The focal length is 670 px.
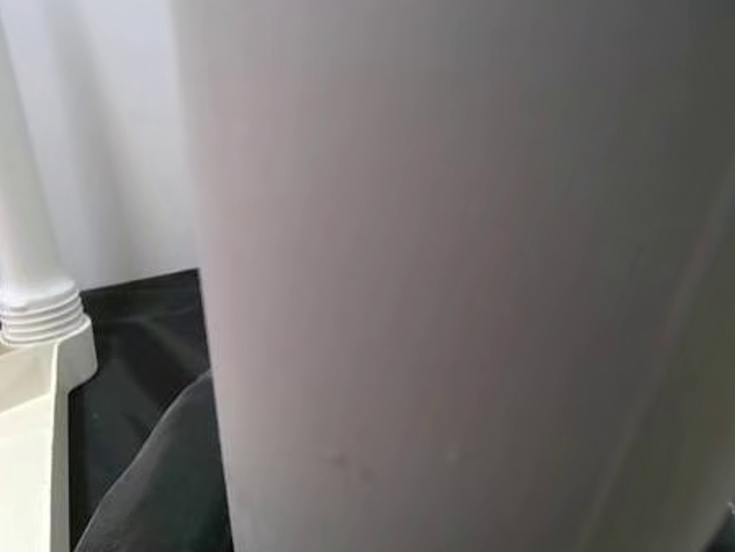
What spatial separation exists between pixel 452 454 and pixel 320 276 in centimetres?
1.7

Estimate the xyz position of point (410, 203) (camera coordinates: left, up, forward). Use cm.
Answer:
(-0.3, 0.5, 4.4)

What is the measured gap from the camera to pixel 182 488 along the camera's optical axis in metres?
0.061

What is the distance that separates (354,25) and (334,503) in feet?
0.124

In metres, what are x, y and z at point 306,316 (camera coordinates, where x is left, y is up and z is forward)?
(0.005, -0.003, 0.051)

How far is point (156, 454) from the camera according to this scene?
0.216ft

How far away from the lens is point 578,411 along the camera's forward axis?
5.0 centimetres

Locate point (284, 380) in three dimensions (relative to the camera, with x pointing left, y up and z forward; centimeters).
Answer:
(0.7, -0.9, 5.4)

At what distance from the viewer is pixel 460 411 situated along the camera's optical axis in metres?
0.050

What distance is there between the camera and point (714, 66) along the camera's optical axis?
0.040 m

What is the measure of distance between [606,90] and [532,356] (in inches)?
0.73

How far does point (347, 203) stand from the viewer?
0.046m

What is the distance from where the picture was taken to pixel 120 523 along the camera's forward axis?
0.191ft

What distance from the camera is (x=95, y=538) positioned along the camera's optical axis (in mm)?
58

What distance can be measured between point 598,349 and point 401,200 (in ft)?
0.058

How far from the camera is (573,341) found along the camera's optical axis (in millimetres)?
47
